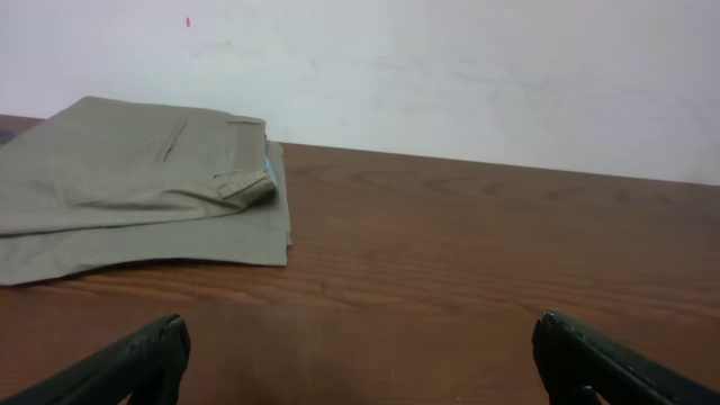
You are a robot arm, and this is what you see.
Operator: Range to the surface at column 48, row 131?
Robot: Around 43cm
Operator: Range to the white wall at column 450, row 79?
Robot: Around 56cm
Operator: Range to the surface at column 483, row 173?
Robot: Around 60cm
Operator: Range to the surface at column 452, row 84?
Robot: Around 56cm
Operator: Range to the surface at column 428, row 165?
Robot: Around 60cm
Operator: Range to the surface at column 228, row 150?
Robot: Around 43cm
